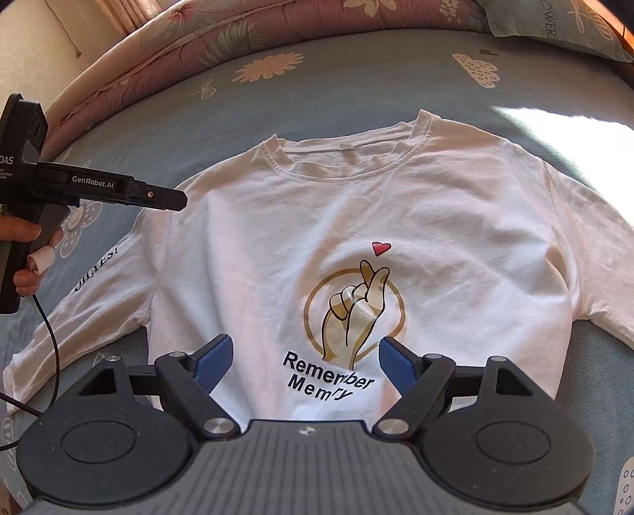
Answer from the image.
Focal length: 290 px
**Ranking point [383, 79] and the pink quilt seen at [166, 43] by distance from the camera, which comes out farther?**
pink quilt seen at [166, 43]

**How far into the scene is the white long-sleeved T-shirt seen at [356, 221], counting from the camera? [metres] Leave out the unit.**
0.252

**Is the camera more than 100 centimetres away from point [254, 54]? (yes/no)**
No

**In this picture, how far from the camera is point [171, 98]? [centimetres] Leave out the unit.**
57.0

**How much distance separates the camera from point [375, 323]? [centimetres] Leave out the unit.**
20.2

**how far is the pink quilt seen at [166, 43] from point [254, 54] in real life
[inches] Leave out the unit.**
10.2

